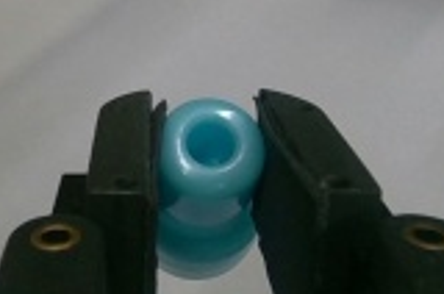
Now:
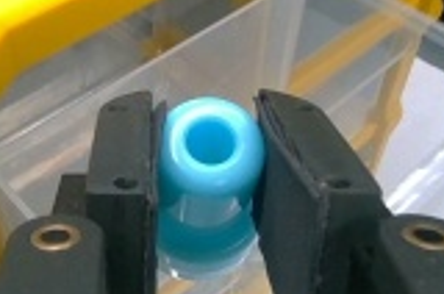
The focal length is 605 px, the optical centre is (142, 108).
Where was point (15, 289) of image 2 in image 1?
on the gripper
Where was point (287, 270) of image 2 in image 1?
on the gripper
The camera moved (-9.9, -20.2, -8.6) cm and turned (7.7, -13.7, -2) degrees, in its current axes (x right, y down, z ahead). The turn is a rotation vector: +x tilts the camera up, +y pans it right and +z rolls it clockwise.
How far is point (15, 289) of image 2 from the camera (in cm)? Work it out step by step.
Same point in image 1: it moves with the camera, so can't triangulate
Depth by eye ≈ 6.1 cm
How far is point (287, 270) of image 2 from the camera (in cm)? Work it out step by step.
Same point in image 1: it moves with the camera, so can't triangulate
Depth by eye ≈ 8.1 cm
